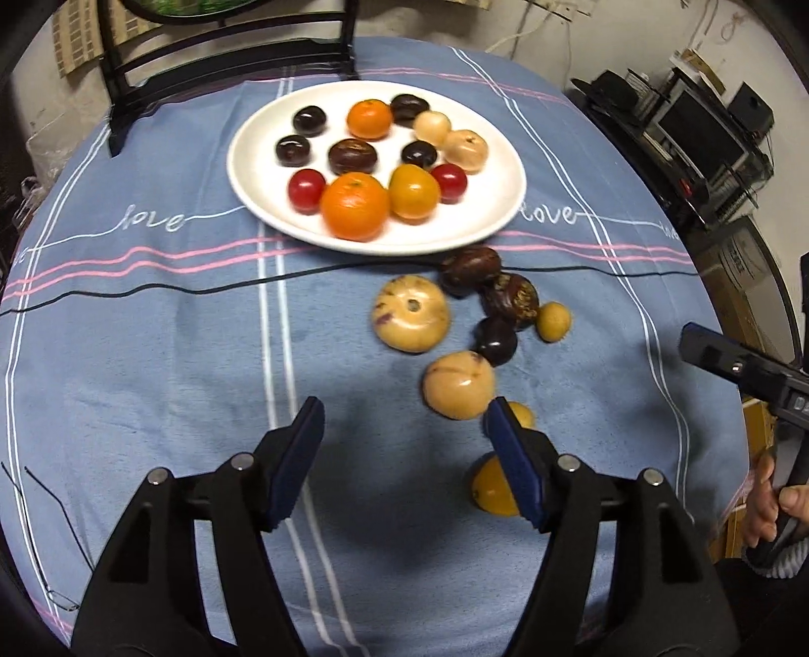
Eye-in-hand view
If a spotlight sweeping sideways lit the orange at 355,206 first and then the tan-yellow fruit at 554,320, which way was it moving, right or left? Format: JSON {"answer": "right"}
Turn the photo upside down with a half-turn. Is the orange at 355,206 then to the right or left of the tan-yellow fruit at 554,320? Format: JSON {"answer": "right"}
